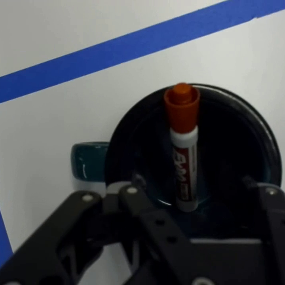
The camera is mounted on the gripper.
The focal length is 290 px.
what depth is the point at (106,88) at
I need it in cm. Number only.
26.2
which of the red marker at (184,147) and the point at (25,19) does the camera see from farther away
point at (25,19)
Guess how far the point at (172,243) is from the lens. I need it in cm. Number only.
8.7
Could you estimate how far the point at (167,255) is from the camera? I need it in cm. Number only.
8.0
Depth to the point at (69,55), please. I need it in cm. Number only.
26.3
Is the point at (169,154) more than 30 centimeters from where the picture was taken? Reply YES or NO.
NO
